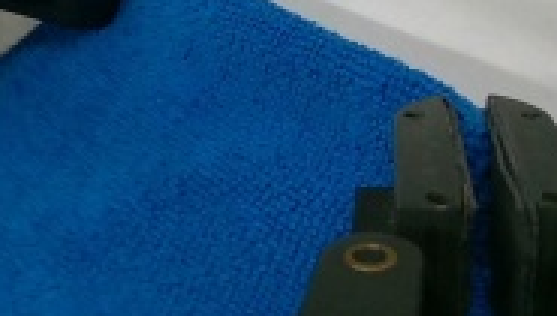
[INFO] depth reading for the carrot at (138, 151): Carrot not visible
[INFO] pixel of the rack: No rack in this image
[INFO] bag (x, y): Bag not visible
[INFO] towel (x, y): (146, 233)
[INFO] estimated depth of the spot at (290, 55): 0.134 m
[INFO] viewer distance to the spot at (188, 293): 0.114 m
